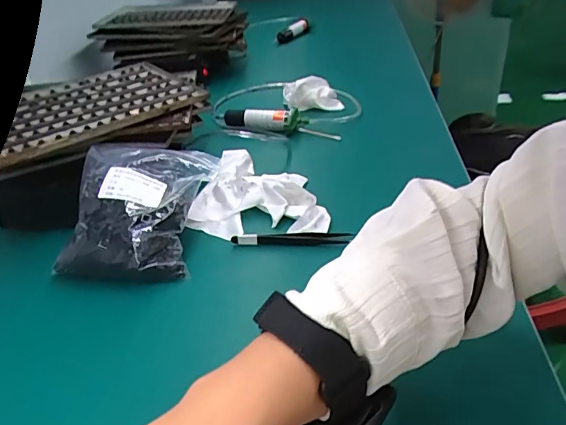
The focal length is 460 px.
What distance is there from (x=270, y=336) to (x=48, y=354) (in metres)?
0.32

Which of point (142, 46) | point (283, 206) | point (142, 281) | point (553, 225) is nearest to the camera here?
point (553, 225)

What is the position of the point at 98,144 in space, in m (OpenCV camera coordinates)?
(-0.199, -0.073, 0.501)

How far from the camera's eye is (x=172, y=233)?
0.45 meters

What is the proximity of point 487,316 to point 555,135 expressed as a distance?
0.11 m

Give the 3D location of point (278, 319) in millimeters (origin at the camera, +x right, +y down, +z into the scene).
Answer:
(-2, 54, 234)

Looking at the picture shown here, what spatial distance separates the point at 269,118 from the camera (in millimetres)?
669

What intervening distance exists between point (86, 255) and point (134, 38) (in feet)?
1.91

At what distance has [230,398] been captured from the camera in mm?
208

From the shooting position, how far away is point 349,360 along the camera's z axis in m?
0.22

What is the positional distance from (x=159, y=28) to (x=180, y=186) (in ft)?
1.65

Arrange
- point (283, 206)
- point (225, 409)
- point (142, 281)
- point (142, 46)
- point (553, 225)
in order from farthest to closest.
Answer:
point (142, 46) > point (283, 206) > point (142, 281) > point (553, 225) > point (225, 409)

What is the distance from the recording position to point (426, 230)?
0.25 m

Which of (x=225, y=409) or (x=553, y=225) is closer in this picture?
(x=225, y=409)

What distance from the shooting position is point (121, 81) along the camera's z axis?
0.62 meters

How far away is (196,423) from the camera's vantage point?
0.662 ft

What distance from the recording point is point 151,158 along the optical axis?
0.49 m

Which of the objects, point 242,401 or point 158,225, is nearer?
point 242,401

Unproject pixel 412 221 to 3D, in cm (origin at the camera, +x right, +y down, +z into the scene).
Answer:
(7.1, 0.5, 25.5)

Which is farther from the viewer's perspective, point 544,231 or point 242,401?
point 544,231

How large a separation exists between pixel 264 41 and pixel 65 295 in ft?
2.63

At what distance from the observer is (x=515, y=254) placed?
0.26 metres

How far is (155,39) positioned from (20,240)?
48.6cm
